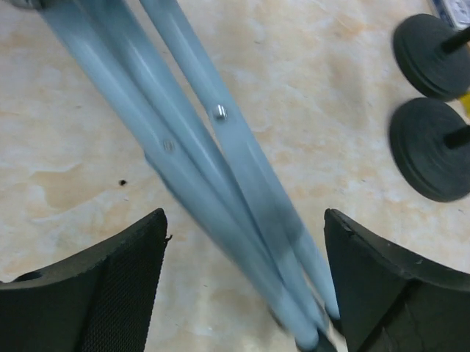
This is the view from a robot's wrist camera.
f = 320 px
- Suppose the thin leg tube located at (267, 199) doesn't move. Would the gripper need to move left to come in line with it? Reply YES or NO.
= NO
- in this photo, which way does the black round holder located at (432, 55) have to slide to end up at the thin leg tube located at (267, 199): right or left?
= left
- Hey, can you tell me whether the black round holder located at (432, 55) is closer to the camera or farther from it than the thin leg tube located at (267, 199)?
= farther
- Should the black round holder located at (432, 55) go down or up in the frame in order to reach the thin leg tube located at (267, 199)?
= down
